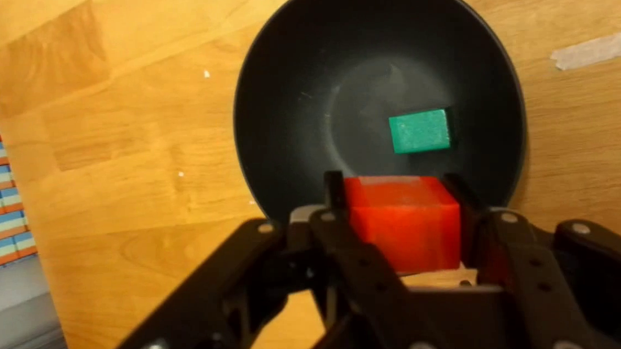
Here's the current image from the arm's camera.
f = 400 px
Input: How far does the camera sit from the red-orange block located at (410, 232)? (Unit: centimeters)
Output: 13.3cm
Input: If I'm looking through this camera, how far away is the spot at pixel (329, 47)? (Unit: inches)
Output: 10.6in
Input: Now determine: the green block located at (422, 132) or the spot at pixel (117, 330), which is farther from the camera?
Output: the spot at pixel (117, 330)
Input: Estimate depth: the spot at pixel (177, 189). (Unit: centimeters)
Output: 39.3cm
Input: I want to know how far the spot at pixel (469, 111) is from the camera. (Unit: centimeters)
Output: 24.6cm
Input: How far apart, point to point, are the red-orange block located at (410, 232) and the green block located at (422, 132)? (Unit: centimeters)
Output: 13.3cm
